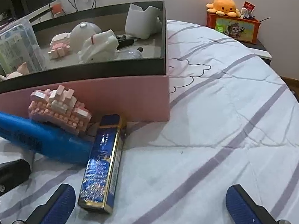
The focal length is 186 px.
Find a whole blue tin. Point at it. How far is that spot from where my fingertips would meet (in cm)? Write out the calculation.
Where the fingertips would meet: at (151, 185), depth ≈ 12.9 cm
Whole blue tin: at (102, 166), depth ≈ 12.2 cm
Ahead = object depth − fingertip depth = 12.2 − 12.9 = -0.7 cm
Right of the fingertips ≈ -3.3 cm
Down from the fingertips ≈ -1.5 cm
Distance = √(ahead² + right² + down²) = √((-0.7)² + (-3.3)² + (-1.5)²) = 3.7 cm
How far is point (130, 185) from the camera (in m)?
0.123
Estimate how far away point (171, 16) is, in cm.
110.8
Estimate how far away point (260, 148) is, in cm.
13.2
